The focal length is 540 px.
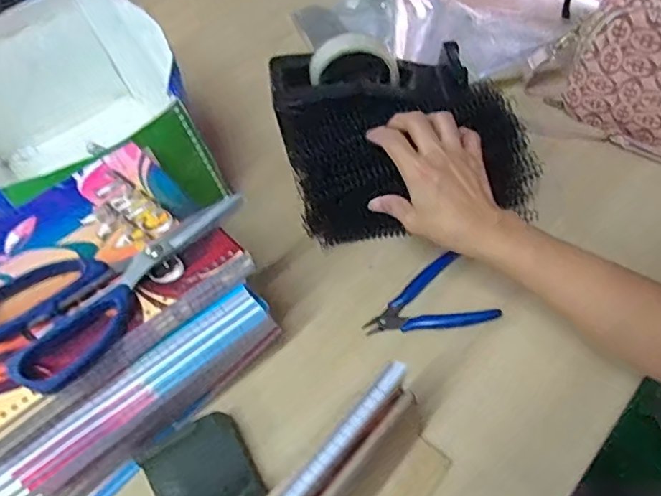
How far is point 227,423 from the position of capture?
0.445 m

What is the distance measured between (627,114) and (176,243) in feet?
1.585

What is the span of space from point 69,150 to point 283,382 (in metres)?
0.415

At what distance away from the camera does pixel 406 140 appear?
466 millimetres

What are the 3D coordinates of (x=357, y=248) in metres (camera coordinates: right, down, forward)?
(0.030, 0.002, 0.550)

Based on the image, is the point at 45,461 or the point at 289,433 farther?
the point at 289,433

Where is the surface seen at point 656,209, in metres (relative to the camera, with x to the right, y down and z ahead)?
(0.357, -0.044, 0.540)

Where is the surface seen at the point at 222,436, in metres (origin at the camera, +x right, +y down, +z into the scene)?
(-0.081, 0.148, 0.435)

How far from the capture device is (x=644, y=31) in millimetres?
485

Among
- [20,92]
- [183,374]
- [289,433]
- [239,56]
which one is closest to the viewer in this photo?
[183,374]

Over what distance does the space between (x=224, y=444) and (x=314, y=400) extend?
8.1 centimetres

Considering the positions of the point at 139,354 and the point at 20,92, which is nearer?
the point at 139,354

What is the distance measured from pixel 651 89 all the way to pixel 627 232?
0.151 metres

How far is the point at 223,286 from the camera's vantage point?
0.399 metres

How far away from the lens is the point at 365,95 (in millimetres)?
564

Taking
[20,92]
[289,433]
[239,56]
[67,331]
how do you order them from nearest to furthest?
[67,331], [289,433], [20,92], [239,56]

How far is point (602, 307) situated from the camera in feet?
1.275

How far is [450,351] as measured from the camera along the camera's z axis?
47.4 centimetres

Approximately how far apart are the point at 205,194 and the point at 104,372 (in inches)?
10.27

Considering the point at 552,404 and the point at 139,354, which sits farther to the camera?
the point at 552,404

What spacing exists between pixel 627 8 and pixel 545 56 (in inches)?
4.27

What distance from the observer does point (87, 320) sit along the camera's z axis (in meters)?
0.370

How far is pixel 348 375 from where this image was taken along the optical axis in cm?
47.7
